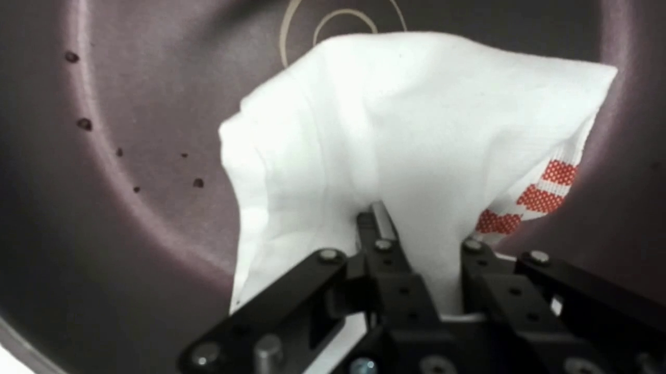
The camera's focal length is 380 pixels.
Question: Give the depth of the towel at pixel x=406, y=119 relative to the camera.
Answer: About 145 mm

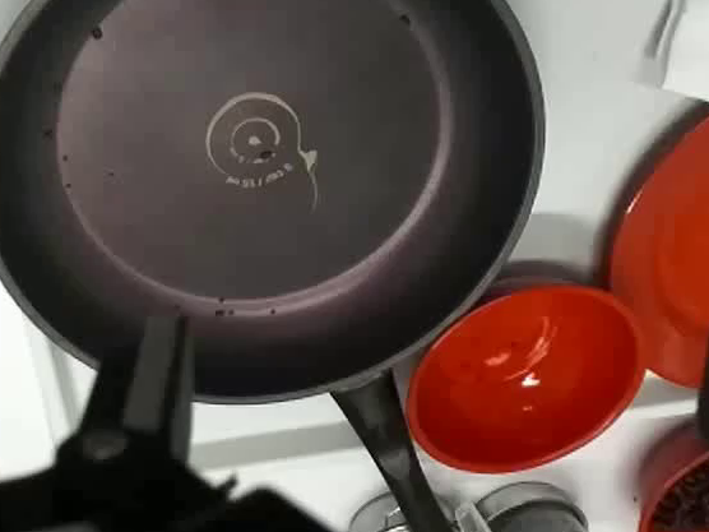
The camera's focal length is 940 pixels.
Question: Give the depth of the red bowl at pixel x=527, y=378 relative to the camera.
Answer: About 679 mm

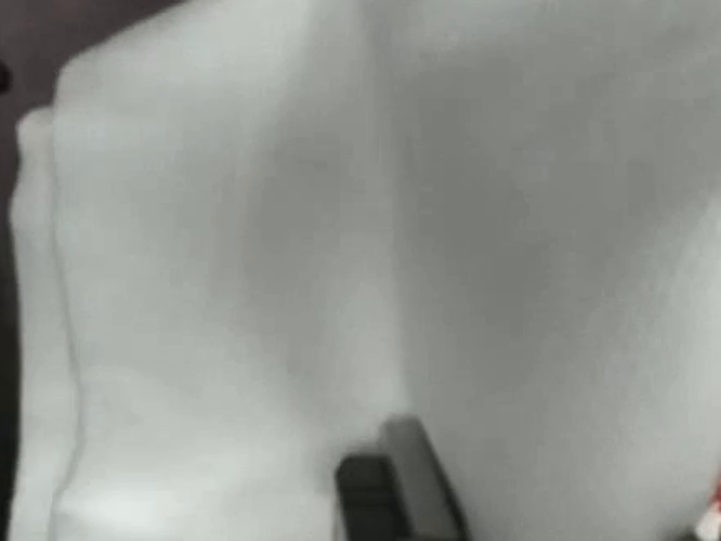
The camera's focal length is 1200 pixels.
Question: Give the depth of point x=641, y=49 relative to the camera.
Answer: About 150 mm

